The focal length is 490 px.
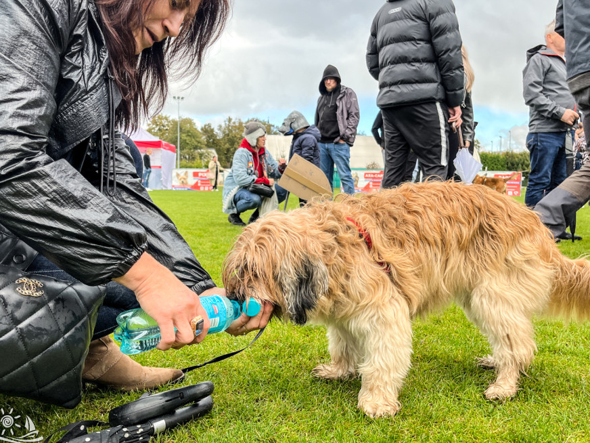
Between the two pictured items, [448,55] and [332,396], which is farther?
[448,55]

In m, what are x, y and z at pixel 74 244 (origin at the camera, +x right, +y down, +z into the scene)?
(-0.70, 0.07, 1.52)

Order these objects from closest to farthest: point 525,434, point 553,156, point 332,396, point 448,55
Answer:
point 525,434 < point 332,396 < point 448,55 < point 553,156

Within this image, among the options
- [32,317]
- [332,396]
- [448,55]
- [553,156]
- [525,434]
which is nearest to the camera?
[32,317]

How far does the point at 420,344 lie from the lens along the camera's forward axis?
3.52 meters

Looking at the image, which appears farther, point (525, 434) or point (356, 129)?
point (356, 129)

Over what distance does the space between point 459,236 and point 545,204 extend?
2.16 m

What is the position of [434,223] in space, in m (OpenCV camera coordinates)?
(0.77, 0.01, 2.73)

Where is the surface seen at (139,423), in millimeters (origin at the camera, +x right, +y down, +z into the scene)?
(-678, 880, 2133)

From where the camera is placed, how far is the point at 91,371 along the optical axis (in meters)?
2.57

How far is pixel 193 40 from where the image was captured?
240 cm

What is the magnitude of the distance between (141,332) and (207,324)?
341 millimetres

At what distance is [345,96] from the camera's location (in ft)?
33.3

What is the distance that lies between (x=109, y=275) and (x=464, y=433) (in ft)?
5.75

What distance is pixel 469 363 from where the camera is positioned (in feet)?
10.5

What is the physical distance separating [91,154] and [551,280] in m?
2.60

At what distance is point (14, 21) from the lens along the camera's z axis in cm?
149

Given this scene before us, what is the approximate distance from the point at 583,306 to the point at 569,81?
2.05 meters

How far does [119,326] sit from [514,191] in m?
29.0

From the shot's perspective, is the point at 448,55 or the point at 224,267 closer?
the point at 224,267

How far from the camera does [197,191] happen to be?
3367 cm

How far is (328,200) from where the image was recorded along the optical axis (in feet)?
9.27

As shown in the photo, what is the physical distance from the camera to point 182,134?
7183 cm
